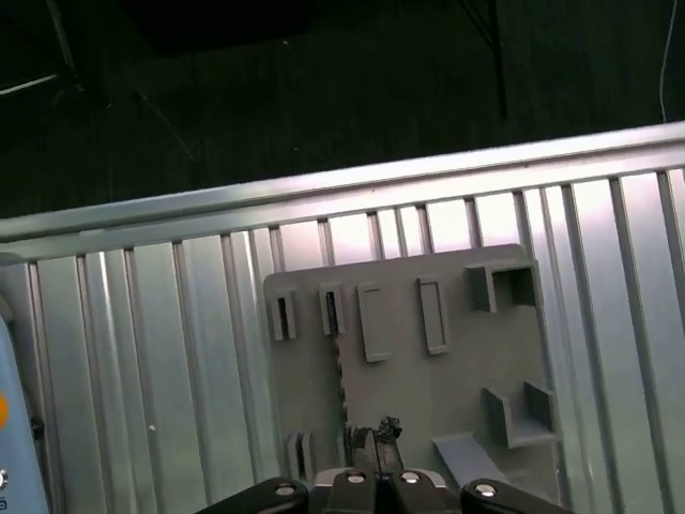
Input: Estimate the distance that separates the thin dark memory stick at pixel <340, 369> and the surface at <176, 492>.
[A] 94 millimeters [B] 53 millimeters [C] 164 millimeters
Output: C
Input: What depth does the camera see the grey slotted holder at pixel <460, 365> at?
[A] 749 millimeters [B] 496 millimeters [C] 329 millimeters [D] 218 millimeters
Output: C
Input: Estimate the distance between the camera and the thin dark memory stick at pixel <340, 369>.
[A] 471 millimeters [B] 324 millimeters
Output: B
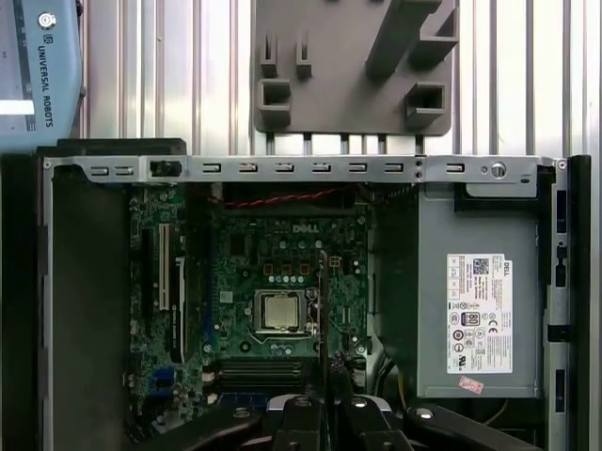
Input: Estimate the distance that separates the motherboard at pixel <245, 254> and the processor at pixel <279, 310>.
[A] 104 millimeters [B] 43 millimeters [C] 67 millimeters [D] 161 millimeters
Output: C
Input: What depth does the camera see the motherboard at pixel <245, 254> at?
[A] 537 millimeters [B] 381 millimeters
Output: B
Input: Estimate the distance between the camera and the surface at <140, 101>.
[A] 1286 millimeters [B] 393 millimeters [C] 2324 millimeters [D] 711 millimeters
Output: B
